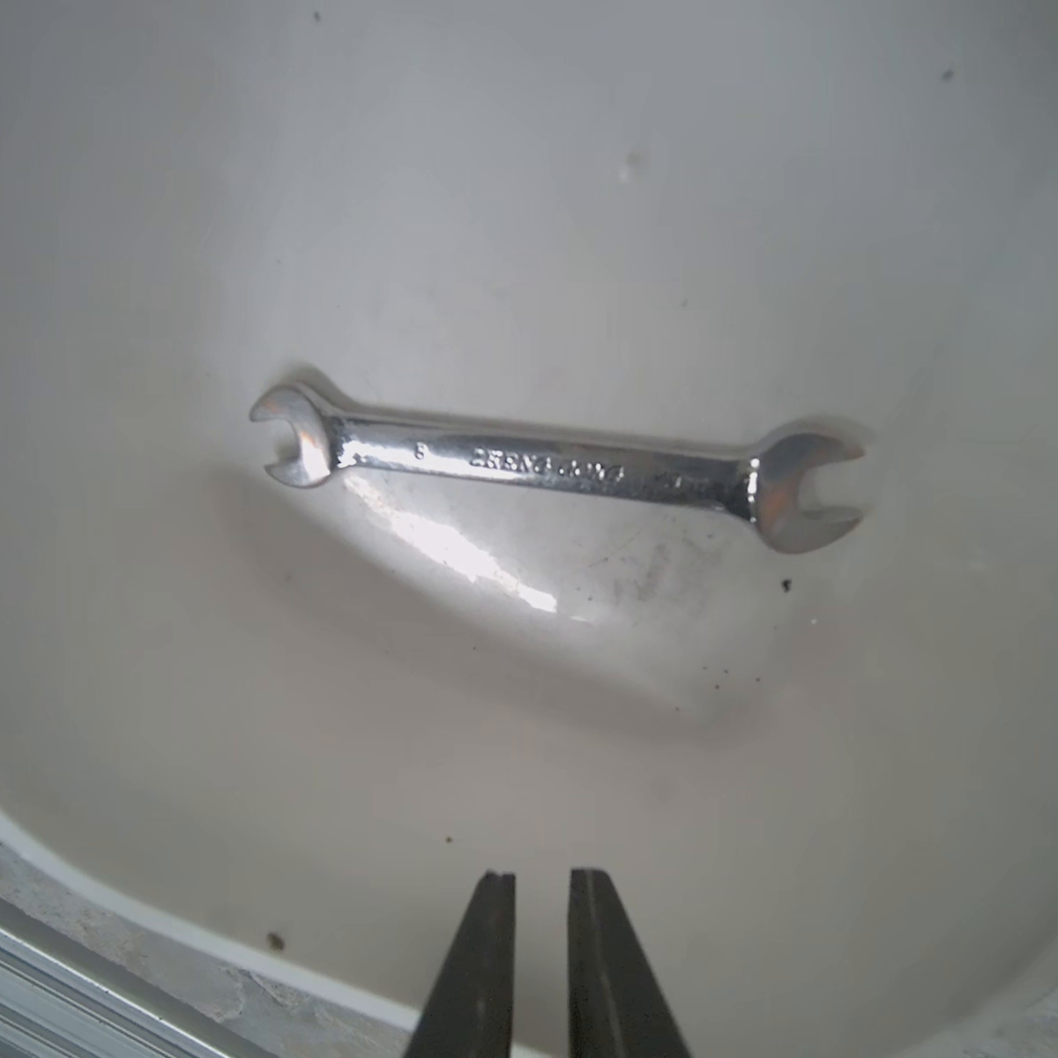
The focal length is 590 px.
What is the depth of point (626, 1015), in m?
0.064
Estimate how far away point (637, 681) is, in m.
0.140
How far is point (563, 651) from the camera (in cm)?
13.8
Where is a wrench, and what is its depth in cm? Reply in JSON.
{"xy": [546, 461], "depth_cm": 11.9}
